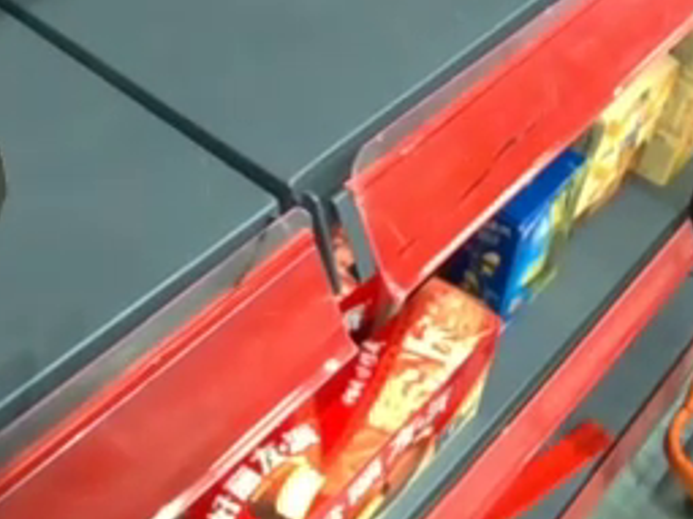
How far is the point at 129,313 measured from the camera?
20.8cm

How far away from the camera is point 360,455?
21.05 inches

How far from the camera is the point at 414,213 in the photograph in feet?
0.869

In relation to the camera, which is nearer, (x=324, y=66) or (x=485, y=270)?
(x=324, y=66)

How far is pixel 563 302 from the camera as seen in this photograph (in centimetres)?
79.8

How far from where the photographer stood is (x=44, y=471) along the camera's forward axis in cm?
19.0

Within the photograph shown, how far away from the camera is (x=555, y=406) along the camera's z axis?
749 millimetres

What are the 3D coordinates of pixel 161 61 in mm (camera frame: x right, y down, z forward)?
(-57, -61, 272)

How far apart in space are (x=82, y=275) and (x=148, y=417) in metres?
0.038

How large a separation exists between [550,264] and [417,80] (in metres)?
0.520

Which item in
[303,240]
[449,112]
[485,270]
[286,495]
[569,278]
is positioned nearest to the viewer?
[303,240]

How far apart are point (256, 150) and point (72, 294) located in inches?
2.61

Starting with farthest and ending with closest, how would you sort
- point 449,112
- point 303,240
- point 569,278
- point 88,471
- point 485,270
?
1. point 569,278
2. point 485,270
3. point 449,112
4. point 303,240
5. point 88,471

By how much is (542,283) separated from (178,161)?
1.911 ft

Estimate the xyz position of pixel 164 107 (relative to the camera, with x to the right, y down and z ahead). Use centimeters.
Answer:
(-5.3, -4.4, 25.9)

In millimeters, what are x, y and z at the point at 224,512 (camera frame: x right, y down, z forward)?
(-69, 141, 505)

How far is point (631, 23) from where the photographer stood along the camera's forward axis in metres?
0.339

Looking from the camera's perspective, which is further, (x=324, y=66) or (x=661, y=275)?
(x=661, y=275)

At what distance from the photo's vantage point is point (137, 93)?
26.5 cm

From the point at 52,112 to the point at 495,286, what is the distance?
1.598ft

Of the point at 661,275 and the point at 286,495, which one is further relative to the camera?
the point at 661,275

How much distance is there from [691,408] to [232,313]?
104.3 cm

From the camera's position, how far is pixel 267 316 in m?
0.227
